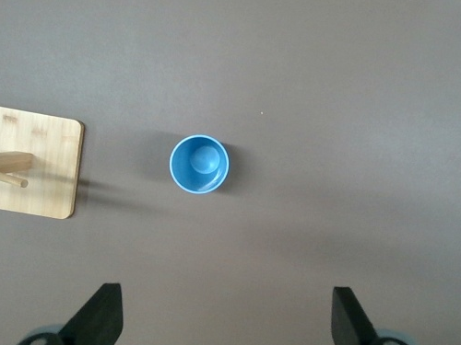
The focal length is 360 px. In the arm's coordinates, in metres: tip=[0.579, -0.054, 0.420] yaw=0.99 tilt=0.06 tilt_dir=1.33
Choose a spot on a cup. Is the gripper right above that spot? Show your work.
Cup: pixel (198, 164)
Spot straight below the gripper: (229, 192)
Gap right in the image ≈ -0.049 m
Gap up in the image ≈ 0.047 m
Image right, in the arm's axes = (cos(yaw), sin(yaw)) = (cos(0.99), sin(0.99)) = (0.549, 0.836)
Image up, in the arm's axes = (-sin(yaw), cos(yaw)) = (-0.836, 0.549)
Move = gap right * image right + gap up * image up = -0.049 * (0.549, 0.836) + 0.047 * (-0.836, 0.549) = (-0.066, -0.015) m
New position = tip + move = (0.579, -0.054) + (-0.066, -0.015) = (0.513, -0.069) m
Length of the move = sqrt((-0.066)^2 + (-0.015)^2) = 0.068 m
Lined up (within 0.02 m)? 0.068 >= 0.02, so no
